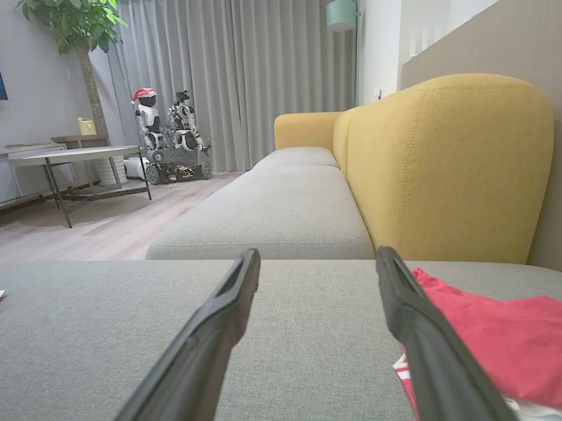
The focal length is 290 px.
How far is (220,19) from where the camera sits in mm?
3543

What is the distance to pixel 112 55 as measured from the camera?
3799 mm

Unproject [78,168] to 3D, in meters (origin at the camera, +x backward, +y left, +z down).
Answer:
(-3.114, 2.006, -0.410)

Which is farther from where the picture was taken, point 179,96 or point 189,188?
point 179,96

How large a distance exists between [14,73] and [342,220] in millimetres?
3212

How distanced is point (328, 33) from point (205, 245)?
11.615ft

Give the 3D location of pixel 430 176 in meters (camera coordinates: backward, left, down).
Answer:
(-0.526, -0.284, -0.065)

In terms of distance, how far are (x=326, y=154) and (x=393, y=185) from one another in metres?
1.801

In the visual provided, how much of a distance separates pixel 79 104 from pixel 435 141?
3.790 meters

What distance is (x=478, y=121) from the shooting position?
0.489 m

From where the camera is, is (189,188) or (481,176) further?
(189,188)

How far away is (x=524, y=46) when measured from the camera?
2.015 feet

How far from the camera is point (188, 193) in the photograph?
278.2 centimetres

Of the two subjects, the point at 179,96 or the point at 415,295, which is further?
the point at 179,96

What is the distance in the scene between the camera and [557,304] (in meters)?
0.248

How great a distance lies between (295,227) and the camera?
708 millimetres

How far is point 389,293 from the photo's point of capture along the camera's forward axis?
0.272 ft
